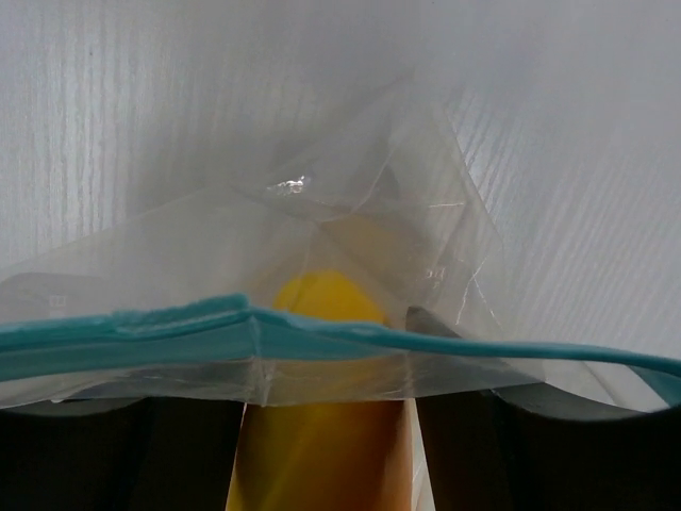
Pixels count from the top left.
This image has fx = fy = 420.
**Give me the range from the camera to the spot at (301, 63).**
Approximately 5.1 in.

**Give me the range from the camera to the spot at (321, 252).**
Approximately 5.9 in.

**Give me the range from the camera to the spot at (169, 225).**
Approximately 5.8 in.

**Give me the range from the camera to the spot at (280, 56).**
Approximately 5.1 in.

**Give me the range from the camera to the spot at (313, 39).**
Approximately 5.0 in.

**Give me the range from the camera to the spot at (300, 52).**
Approximately 5.1 in.

